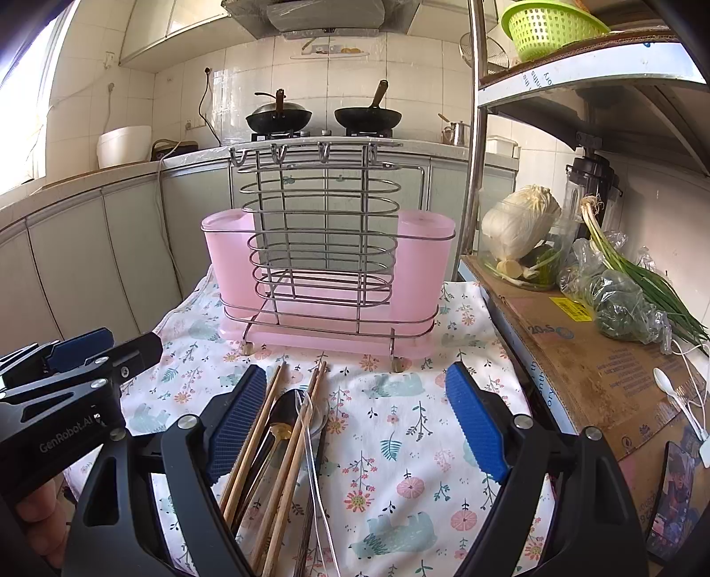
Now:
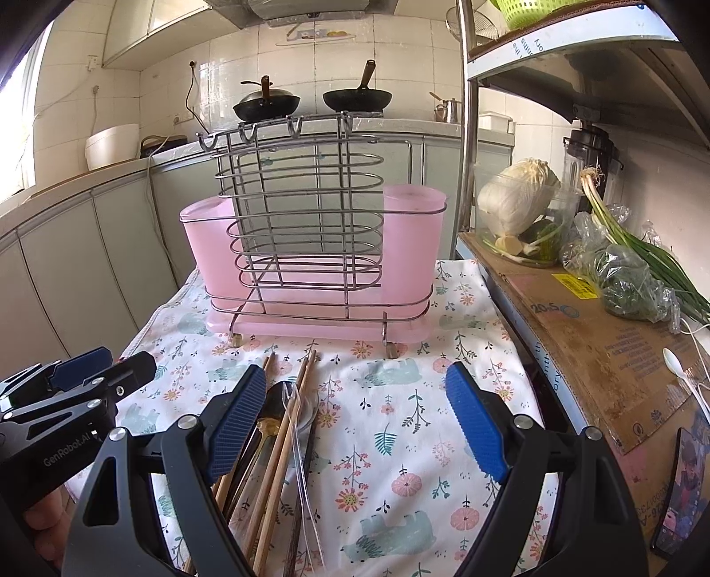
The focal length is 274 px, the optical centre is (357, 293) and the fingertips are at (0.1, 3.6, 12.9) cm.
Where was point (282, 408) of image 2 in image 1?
[294, 413]
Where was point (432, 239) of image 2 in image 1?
[440, 263]
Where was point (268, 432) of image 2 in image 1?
[280, 436]
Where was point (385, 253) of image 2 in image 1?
[396, 274]
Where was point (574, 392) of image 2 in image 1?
[567, 407]
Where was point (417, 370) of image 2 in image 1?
[420, 384]
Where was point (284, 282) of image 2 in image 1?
[297, 296]
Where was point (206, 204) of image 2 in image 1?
[226, 215]
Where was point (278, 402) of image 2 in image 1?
[290, 409]
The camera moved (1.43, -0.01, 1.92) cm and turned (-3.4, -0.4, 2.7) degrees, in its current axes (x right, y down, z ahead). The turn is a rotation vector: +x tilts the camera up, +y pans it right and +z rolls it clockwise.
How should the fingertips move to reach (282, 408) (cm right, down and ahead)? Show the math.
Same point in image 1: (294, 413)
Lens distortion: too large to triangulate
Depth by eye ≈ 22.6 cm
Right of the camera ≈ -6.8 cm
Down from the camera ≈ 10.4 cm
Offset = (right, down, depth) - fingertips = (-6.8, 10.4, 22.6) - (0.1, 3.6, 12.9) = (-6.9, 6.8, 9.7) cm
Between the fingers? no
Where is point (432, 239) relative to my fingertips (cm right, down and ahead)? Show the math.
Same point in image 1: (440, 263)
Lens distortion: small
With the camera's turn undone = (440, 263) rotated by (3.4, 0.4, -2.7) degrees = (441, 242)
Shift in x = 441 - 432 = 9 px, too small to triangulate
Depth by eye ≈ 23.3 cm
Right of the camera ≈ 6.7 cm
Down from the camera ≈ -4.8 cm
Offset = (right, down, depth) - fingertips = (6.7, -4.8, 23.3) - (0.1, 3.6, 12.9) = (6.6, -8.4, 10.4) cm
Between the fingers? no
